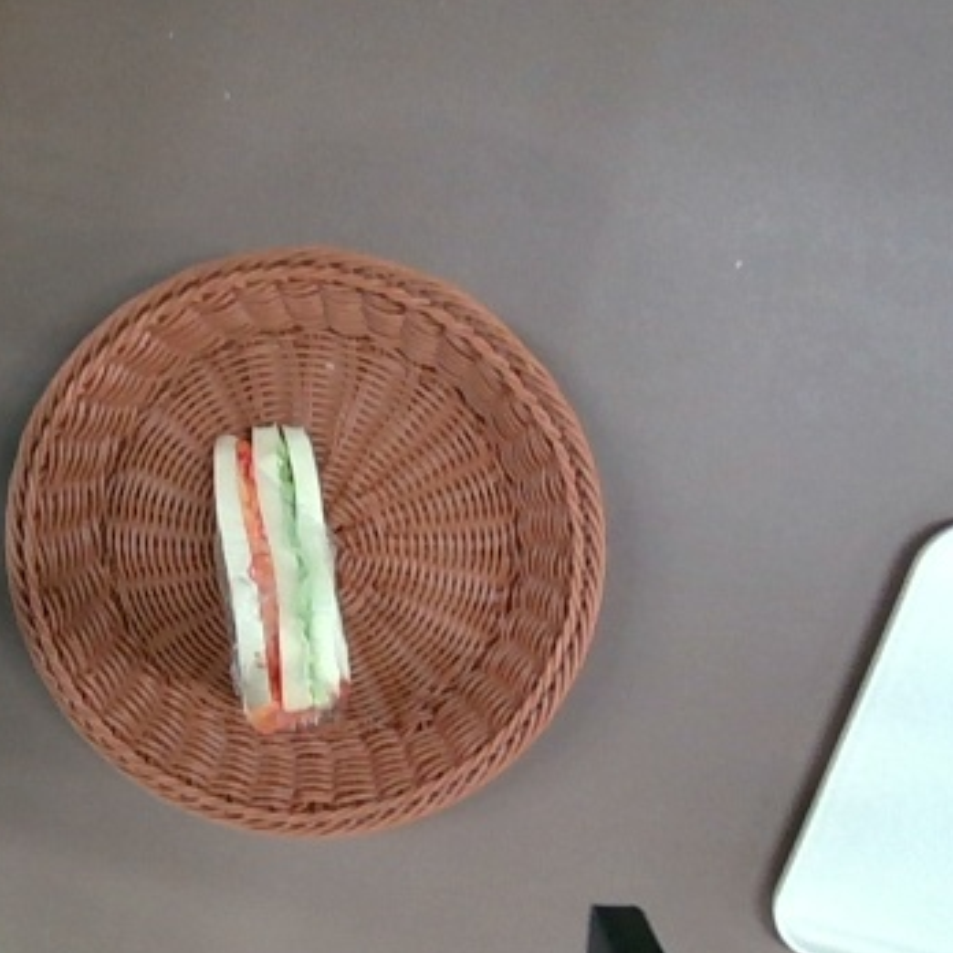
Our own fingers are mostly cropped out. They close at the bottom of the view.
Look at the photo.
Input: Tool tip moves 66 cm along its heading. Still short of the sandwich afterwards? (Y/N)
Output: N
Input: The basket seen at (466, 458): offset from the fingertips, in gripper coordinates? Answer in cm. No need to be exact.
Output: right 7, up 5 and forward 39
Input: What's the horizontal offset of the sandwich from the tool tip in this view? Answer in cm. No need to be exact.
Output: left 2
